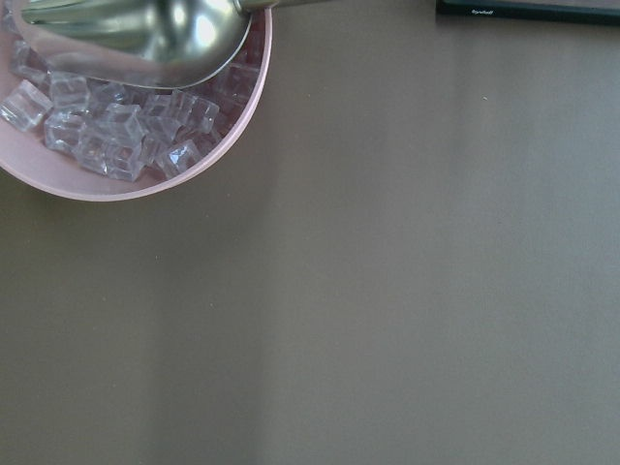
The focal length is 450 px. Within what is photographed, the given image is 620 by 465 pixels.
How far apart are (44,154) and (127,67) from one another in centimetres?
8.8

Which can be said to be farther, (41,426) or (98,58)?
(41,426)

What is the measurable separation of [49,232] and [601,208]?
1.418 ft

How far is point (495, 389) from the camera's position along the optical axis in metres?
0.345

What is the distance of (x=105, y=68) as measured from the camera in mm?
276

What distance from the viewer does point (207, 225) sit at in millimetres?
354

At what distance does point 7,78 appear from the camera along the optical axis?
298 millimetres

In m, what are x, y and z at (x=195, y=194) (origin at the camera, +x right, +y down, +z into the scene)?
(-0.092, -0.029, 0.354)

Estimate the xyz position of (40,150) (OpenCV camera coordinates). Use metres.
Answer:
(-0.182, -0.054, 0.301)

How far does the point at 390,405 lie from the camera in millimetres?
348

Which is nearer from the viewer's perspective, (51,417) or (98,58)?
(98,58)

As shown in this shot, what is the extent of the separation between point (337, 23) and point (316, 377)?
0.277 meters

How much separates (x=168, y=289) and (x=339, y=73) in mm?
217

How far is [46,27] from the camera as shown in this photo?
26.7 centimetres

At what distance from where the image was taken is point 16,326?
359 millimetres

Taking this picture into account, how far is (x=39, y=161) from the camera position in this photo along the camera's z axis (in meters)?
0.291

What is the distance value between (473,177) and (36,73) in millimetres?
320

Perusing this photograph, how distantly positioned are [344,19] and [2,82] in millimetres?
246

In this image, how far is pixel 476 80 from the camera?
0.346 meters

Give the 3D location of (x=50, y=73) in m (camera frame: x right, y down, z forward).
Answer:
(-0.175, -0.106, 0.300)

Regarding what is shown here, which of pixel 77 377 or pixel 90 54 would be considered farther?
pixel 77 377
